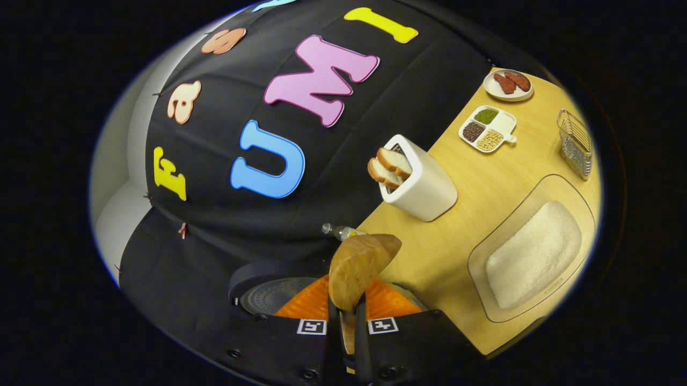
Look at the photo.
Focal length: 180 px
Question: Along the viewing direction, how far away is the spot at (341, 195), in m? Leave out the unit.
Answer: 0.731

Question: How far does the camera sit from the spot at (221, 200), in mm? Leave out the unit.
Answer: 663

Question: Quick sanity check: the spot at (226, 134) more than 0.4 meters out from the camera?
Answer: Yes.

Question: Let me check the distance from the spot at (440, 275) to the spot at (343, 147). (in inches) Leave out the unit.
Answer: 22.0

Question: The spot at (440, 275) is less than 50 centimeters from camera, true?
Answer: Yes.

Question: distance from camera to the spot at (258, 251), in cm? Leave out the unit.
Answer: 81.9

